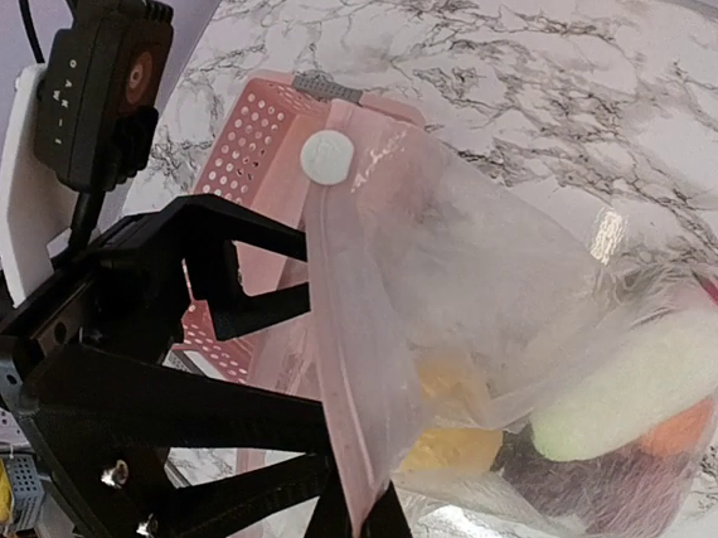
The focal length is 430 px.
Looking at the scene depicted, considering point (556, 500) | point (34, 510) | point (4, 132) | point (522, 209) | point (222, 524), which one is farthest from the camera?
point (34, 510)

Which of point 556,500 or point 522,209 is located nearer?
point 556,500

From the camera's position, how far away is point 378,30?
434mm

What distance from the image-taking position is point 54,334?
9.7 centimetres

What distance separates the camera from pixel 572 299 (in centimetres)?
30.0

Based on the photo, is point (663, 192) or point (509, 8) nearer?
point (663, 192)

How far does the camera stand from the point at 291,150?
1.507 feet

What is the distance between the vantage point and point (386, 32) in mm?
428

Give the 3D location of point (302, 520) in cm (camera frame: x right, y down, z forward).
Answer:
(-5.6, 26.0, 39.5)

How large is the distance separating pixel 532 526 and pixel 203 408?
0.331 meters

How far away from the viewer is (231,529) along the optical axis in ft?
0.305

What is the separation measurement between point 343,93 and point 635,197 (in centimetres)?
25.4

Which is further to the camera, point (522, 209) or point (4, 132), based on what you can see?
point (4, 132)

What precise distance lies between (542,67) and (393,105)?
0.509 feet

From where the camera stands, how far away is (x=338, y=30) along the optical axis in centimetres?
46.1

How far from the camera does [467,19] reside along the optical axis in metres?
0.384

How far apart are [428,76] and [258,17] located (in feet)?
0.984

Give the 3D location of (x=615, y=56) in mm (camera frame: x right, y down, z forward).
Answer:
(233, -188, 312)

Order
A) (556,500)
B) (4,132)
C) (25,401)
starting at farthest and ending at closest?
(4,132), (556,500), (25,401)

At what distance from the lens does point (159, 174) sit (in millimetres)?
581

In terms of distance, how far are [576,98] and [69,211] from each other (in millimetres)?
375

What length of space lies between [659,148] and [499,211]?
0.151m

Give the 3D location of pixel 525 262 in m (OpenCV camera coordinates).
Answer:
(0.130, -0.004, 0.322)
